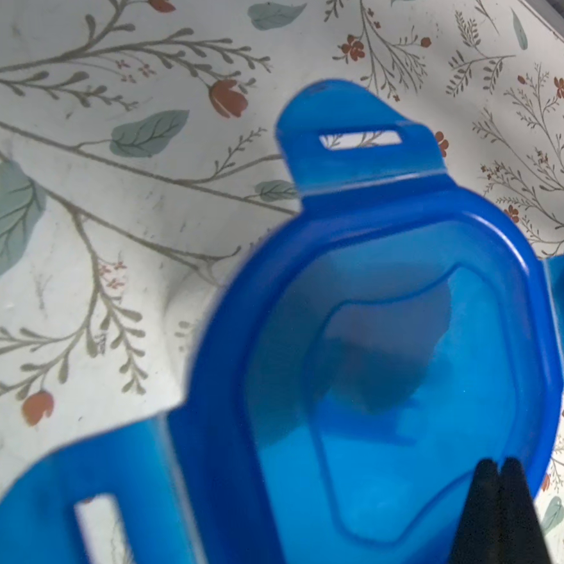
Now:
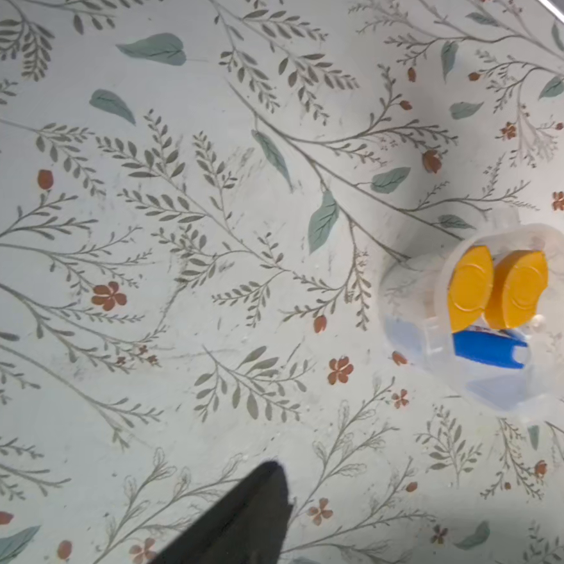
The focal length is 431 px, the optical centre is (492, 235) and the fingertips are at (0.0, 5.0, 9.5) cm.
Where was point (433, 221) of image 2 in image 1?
[247, 193]
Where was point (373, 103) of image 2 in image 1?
out of view
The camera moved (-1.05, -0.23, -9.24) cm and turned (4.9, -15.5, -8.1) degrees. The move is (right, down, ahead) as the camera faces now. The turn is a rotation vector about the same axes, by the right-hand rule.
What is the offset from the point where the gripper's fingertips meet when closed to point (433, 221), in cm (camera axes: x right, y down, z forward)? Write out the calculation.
Same point in image 1: (247, 193)
Lens distortion: small
With the camera's turn undone = (247, 193) rotated by (-4.9, 15.5, 8.1) degrees = (389, 210)
Shift in x = 389 - 433 = -44 px
Pixels from centre = 389 - 492 = -103 px
Depth = (focal length * move right - pixels from centre * move ahead) / shift = (431 * (-1.05) - (-103) * (-9.24)) / (-44) = (-452.55 - 951.72) / (-44) = -1404.27 / (-44) = 31.9 cm
Right of the camera = (x - centre x) * depth / focal length = (433 - 492) * 31.9 / 431 = -4.4 cm
Down from the camera = (y - centre y) * depth / focal length = (221 - 235) * 31.9 / 431 = -1.0 cm
From the fingertips = (right, down, depth) - fingertips = (-4.4, -1.0, 31.9) - (0.0, 5.0, 9.5) = (-4.4, -6.0, 22.4) cm
If I closed now, would that point be between the fingertips? no
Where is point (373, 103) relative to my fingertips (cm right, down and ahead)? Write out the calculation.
Same point in image 1: out of view, so can't triangulate
Estimated depth ~ 30.6 cm
Right of the camera ~ -8.4 cm
Down from the camera ~ -8.8 cm
From the fingertips = (right, down, depth) - fingertips = (-8.4, -8.8, 30.6) - (0.0, 5.0, 9.5) = (-8.4, -13.8, 21.1) cm
If I closed now, would that point be between the fingertips? no
